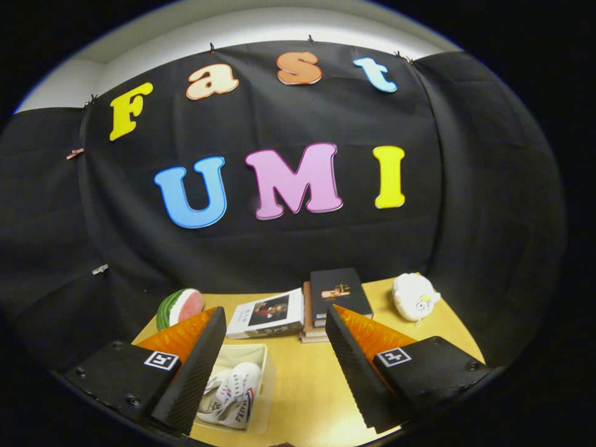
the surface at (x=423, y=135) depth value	75.6 cm.
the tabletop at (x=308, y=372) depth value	39.8 cm.
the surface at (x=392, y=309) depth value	60.5 cm.
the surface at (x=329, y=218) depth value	84.8 cm.
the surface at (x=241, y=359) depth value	34.8 cm.
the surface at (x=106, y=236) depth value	69.7 cm.
